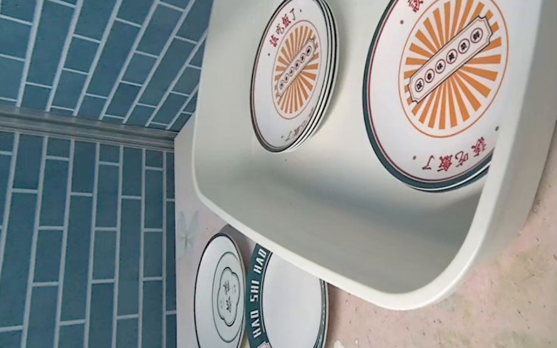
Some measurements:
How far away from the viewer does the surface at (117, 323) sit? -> 87.6 centimeters.
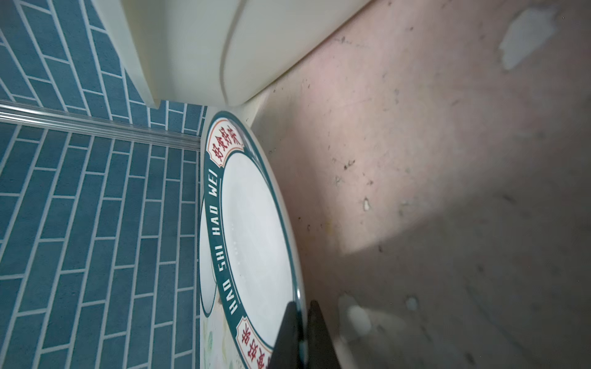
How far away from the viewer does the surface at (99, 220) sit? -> 48.2 centimeters.
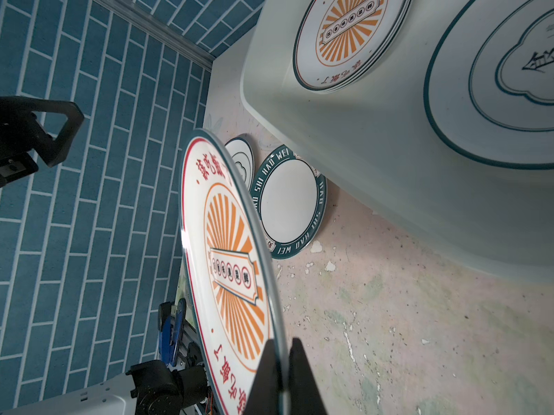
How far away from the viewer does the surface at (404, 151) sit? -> 26.7 centimeters.
